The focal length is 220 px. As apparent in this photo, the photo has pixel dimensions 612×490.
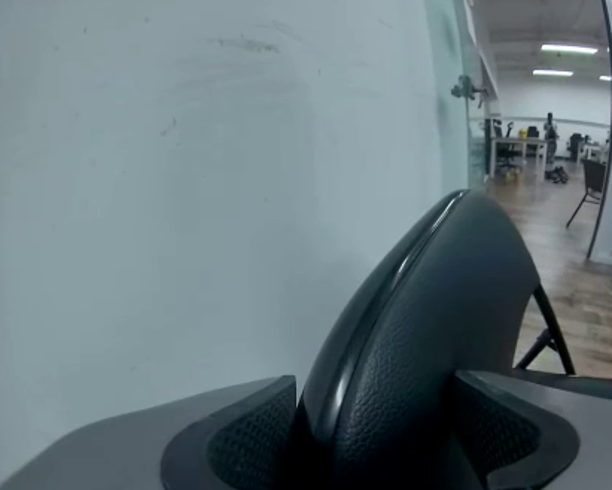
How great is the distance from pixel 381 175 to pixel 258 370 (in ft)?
1.469

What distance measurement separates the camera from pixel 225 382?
0.264 meters

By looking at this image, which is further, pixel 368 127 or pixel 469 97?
pixel 469 97

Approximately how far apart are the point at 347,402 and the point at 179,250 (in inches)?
8.69

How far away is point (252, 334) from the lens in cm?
29.2

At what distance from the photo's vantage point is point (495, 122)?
3652 mm

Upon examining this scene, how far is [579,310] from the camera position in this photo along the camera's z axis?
1.918ft

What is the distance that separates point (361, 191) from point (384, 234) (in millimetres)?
138

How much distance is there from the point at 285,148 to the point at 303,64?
0.140 m

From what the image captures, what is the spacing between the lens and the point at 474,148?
70.2cm

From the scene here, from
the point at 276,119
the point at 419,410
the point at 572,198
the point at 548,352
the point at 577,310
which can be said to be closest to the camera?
the point at 419,410

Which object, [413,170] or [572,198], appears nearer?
[413,170]

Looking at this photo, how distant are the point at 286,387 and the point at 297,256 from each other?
25.0cm

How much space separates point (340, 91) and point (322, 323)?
1.344ft

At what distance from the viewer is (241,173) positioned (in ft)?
0.892

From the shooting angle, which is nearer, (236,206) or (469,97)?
(236,206)

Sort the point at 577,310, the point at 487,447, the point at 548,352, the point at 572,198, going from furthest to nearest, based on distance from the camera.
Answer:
the point at 572,198 → the point at 577,310 → the point at 548,352 → the point at 487,447

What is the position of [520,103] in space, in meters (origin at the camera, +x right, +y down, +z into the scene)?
(4.964, -3.838, 3.524)

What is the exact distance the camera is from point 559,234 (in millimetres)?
1205

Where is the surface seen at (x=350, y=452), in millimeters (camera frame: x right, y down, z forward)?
(12, 82, 67)

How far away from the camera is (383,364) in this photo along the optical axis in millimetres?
80

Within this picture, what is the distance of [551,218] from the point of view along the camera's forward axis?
4.847 feet

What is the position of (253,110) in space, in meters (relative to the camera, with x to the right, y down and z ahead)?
(-0.070, -0.164, 0.270)
